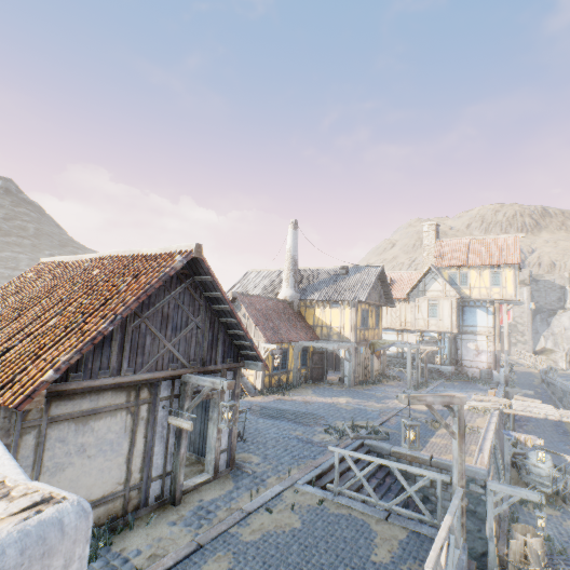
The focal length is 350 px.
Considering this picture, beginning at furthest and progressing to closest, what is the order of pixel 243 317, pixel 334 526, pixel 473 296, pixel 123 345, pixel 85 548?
pixel 473 296, pixel 243 317, pixel 334 526, pixel 123 345, pixel 85 548

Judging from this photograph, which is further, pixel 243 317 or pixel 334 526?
pixel 243 317

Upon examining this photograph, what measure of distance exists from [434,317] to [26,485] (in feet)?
107

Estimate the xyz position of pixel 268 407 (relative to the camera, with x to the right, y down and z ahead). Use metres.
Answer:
(-0.78, 6.07, 17.51)

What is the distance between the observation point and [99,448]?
7227 millimetres

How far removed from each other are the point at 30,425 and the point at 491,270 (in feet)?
106

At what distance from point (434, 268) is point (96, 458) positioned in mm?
30231

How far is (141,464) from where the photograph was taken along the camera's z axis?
7.99 m

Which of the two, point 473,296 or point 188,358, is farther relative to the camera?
point 473,296

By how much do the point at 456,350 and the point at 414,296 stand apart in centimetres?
598

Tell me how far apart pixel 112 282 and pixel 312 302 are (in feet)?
63.2

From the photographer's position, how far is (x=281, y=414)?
54.0 ft

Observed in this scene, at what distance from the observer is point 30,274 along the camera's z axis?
37.4 ft

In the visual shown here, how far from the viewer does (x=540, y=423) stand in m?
27.3

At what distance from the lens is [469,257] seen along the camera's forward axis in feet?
101

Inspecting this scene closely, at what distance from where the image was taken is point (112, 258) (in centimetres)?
954

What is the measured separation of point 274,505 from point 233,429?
2.48m

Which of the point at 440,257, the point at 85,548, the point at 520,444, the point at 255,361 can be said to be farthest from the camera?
the point at 440,257

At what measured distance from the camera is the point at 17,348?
6.92 m

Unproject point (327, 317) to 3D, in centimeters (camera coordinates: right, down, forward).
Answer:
(321, 242, 2550)

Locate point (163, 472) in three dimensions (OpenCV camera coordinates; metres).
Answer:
(-2.82, 4.38, 8.42)

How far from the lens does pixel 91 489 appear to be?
7.11 metres

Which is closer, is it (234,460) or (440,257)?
(234,460)
